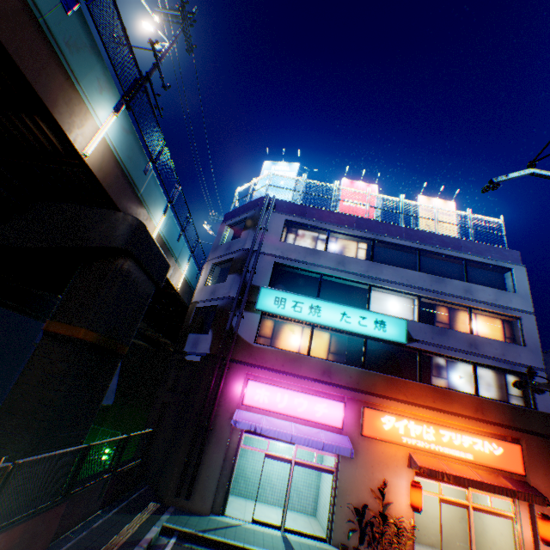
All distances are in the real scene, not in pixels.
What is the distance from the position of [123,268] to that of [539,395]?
761 inches

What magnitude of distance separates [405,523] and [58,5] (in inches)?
764

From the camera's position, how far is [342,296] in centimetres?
1545

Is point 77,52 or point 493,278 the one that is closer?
point 77,52

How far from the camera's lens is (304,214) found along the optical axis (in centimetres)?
1692

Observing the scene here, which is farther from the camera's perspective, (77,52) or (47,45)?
(77,52)

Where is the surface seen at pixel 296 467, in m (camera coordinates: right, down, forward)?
(1.09, 9.90, 14.18)

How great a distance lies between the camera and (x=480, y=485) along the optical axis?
1097cm

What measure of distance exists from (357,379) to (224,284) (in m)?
8.32

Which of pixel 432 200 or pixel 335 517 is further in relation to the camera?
pixel 432 200

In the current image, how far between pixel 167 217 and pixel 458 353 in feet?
52.7

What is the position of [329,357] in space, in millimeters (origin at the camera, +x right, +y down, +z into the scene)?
(2766, 4203, 13938)

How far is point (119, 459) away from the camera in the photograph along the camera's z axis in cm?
916

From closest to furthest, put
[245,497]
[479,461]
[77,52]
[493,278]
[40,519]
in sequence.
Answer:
[40,519] → [77,52] → [479,461] → [245,497] → [493,278]

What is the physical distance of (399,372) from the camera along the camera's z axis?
45.5 ft

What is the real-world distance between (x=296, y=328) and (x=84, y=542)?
34.1ft

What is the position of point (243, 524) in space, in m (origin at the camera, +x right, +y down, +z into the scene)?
(-1.20, 9.54, 10.51)

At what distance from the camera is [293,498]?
44.7 ft

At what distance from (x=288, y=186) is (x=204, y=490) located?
17.6 metres

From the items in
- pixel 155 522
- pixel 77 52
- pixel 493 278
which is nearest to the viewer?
pixel 77 52

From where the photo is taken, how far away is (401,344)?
13.8 m

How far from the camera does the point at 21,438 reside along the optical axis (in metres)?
7.55

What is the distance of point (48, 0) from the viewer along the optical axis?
605cm
